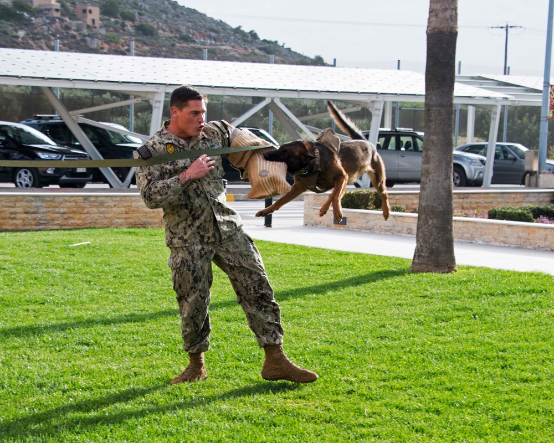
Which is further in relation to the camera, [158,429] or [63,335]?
[63,335]

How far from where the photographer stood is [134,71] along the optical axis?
1884 centimetres

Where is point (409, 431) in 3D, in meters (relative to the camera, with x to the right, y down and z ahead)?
(0.75, 1.19, 4.01)

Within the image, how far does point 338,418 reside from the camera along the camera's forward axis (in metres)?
4.20

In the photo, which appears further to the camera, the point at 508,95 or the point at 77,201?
the point at 508,95

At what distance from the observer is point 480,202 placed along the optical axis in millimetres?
16141

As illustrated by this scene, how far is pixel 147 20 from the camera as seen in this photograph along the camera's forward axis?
7050 cm

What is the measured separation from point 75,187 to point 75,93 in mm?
14918

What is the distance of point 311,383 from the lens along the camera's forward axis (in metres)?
4.81

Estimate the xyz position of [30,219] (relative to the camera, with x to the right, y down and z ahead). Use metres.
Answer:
(-4.57, -0.04, 13.08)

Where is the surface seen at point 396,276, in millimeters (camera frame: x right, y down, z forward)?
(1448, 659, 8531)

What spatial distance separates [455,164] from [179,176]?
2039cm

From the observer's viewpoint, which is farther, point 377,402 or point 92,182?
point 92,182

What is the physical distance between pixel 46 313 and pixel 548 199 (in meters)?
13.9

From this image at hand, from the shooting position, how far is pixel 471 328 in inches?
240

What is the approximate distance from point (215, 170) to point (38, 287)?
4445 mm

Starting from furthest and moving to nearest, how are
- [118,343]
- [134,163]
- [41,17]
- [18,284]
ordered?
[41,17] → [18,284] → [118,343] → [134,163]

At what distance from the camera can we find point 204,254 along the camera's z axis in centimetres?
439

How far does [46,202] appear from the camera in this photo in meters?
13.1

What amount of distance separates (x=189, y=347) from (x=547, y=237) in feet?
26.0

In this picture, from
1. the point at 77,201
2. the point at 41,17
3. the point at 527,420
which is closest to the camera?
the point at 527,420

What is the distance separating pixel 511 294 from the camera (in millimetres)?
7301

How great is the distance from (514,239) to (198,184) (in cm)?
839
